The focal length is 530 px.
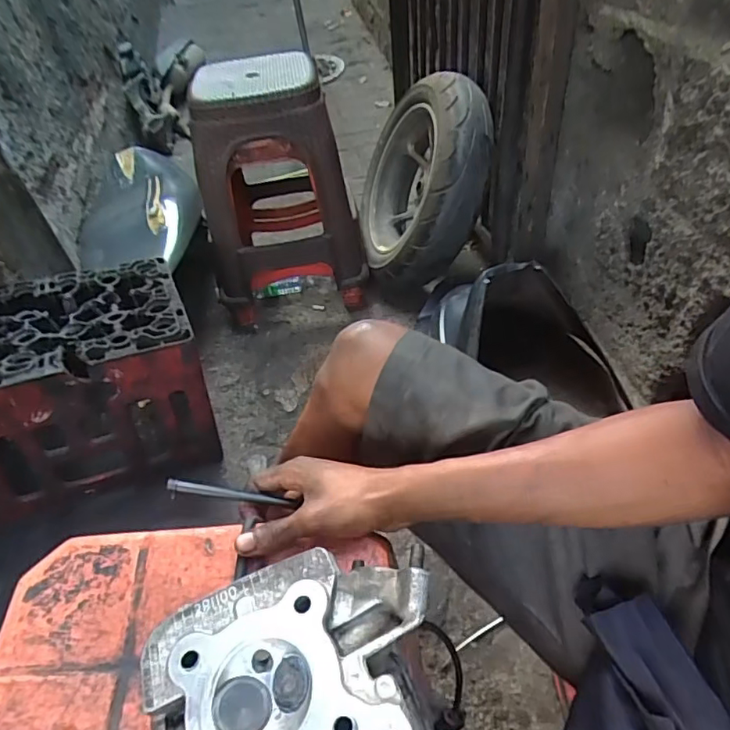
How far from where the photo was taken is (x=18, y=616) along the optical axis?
0.376 m

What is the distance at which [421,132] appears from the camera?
1.340 m

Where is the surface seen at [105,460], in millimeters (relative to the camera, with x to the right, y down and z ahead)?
(-424, 156, 871)

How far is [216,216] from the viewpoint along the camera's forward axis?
121.1 centimetres

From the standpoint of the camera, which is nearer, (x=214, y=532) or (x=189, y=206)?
(x=214, y=532)

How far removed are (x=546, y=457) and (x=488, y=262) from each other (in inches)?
47.55

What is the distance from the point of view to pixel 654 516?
0.361m

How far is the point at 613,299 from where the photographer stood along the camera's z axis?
3.283 feet

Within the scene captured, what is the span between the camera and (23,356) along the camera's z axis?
775 mm

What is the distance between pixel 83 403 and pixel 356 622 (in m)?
0.661

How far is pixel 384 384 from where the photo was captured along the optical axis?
46.5 centimetres

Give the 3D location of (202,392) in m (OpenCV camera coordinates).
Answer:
(-0.266, 0.046, 0.875)

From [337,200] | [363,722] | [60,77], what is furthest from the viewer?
[60,77]

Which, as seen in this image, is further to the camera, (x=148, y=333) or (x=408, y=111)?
(x=408, y=111)

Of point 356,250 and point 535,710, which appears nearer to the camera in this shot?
point 535,710

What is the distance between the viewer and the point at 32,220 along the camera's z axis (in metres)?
1.020

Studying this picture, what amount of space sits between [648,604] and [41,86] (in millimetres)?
1719

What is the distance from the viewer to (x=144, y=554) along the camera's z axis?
0.402 m

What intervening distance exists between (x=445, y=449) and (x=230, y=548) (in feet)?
0.608

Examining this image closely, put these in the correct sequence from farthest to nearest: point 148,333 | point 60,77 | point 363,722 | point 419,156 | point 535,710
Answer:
point 60,77, point 419,156, point 148,333, point 535,710, point 363,722

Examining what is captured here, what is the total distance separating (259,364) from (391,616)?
1018 mm

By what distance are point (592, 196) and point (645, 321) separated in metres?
0.251

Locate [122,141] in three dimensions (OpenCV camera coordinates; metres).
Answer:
(-0.943, -0.867, 2.072)
